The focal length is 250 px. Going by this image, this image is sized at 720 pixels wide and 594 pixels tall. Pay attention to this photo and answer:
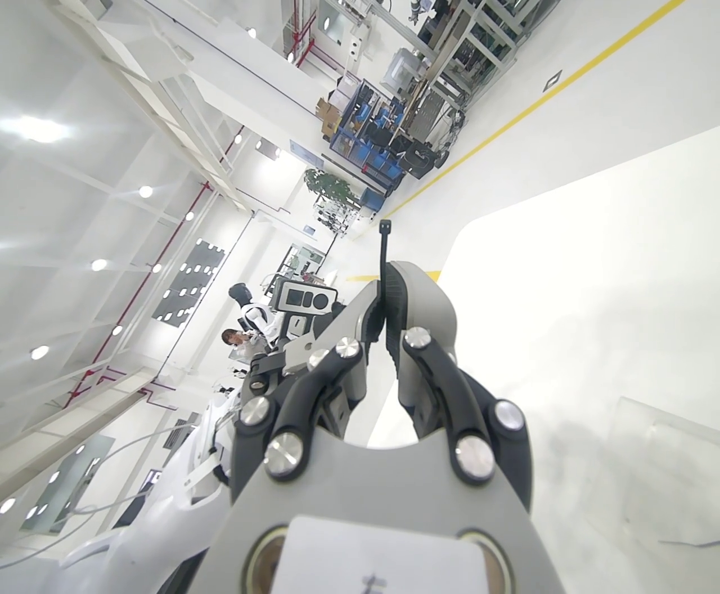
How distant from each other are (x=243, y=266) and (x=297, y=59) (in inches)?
189.62

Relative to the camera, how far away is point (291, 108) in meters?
3.95

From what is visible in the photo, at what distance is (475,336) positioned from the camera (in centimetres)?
40.9

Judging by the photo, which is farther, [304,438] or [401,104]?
[401,104]

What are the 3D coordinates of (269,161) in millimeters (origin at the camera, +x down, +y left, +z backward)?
(-2948, 2825, -6303)

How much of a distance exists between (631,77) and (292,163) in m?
6.51

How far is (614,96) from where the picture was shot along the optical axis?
1303mm

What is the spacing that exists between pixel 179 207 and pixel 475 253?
7.33 m

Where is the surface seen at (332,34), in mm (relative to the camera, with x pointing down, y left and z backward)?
(-5046, 1027, -5203)

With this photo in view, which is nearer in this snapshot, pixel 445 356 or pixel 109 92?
pixel 445 356

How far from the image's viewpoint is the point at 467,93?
3.48 m

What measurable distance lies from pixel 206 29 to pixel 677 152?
546.2cm

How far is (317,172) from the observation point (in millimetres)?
5239

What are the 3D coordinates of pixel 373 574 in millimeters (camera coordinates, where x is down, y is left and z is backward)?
(50, 1, -42)

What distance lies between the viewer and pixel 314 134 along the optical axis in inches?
159.96

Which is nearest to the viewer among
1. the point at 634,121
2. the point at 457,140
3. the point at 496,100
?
the point at 634,121

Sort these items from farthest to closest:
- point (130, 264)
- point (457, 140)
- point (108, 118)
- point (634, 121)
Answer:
point (130, 264)
point (108, 118)
point (457, 140)
point (634, 121)

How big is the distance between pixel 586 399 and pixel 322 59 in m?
7.34

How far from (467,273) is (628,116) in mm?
1407

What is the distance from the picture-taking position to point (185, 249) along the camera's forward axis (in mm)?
5979

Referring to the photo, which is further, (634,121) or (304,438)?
(634,121)

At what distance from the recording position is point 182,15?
11.153 ft

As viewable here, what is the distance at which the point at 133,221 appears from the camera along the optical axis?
4.83 m
